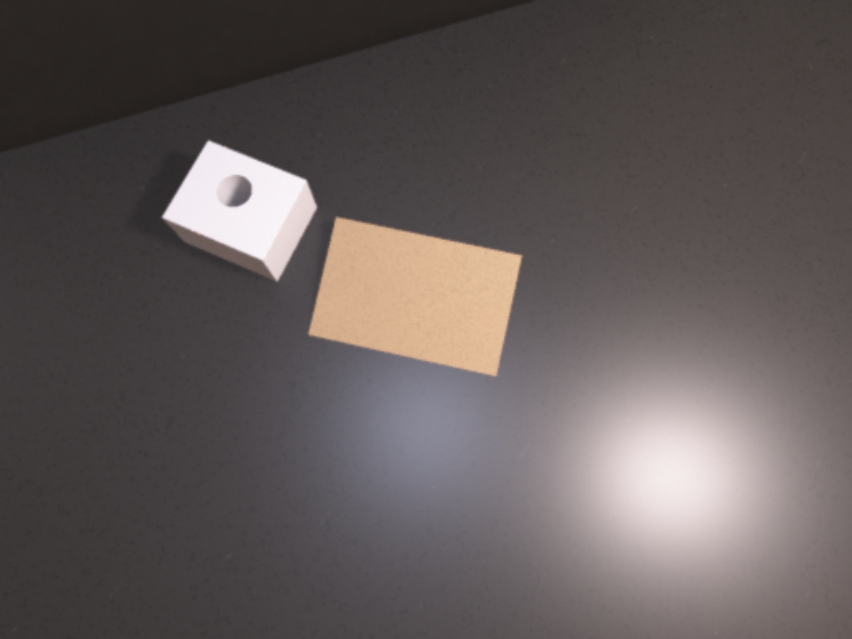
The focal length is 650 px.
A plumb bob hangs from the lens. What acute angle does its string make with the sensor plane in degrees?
74
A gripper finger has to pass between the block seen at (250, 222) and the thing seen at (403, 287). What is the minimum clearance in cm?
2.6
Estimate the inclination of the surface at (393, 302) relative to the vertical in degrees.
79
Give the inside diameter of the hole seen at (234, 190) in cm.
2.8
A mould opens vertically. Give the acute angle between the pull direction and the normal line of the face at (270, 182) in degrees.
0
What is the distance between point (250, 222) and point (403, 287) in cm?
12.9
